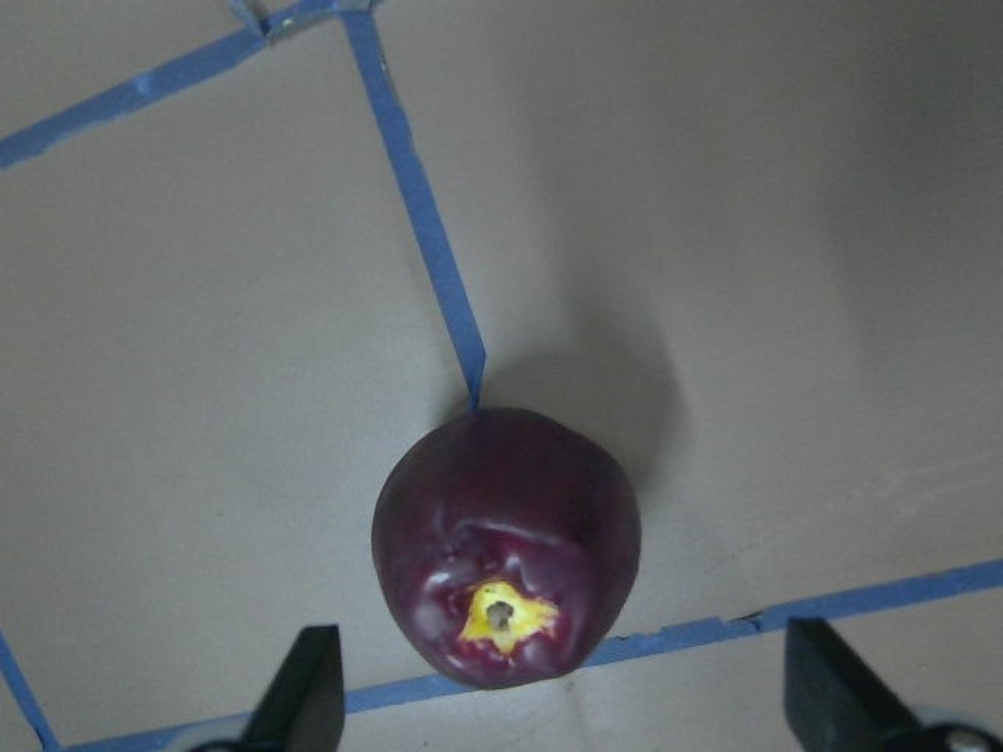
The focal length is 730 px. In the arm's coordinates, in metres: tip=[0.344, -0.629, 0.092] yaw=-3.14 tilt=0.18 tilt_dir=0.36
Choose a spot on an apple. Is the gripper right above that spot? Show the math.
Apple: at (506, 520)
Going straight down, the gripper lands at: (569, 578)
Gap right in the picture: about -0.016 m
Gap up in the picture: about 0.014 m
Picture right, in the arm's axes = (cos(yaw), sin(yaw)) = (cos(-3.14), sin(-3.14)) = (-1.000, -0.002)
Picture up, in the arm's axes = (-sin(yaw), cos(yaw)) = (0.002, -1.000)
Move = gap right * picture right + gap up * picture up = -0.016 * (-1.000, -0.002) + 0.014 * (0.002, -1.000) = (0.016, -0.014) m
Goal = tip + move = (0.344, -0.629) + (0.016, -0.014) = (0.360, -0.643) m
Distance to move = sqrt(0.016^2 + (-0.014)^2) = 0.021 m
Lined up (within 0.02 m)? 0.021 >= 0.02, so no
